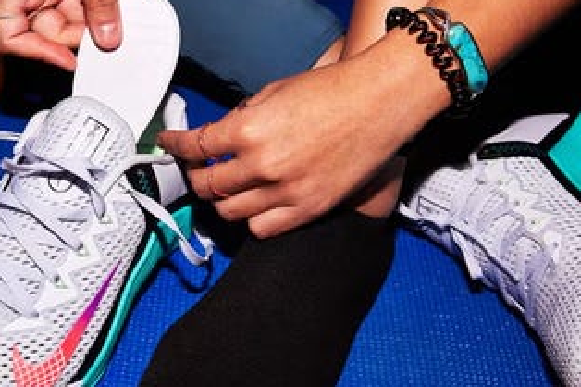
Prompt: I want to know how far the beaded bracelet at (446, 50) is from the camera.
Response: Approximately 0.523 m.

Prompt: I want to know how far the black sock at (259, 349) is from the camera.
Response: Approximately 0.598 m.

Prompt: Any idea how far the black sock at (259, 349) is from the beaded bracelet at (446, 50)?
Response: Approximately 0.206 m.

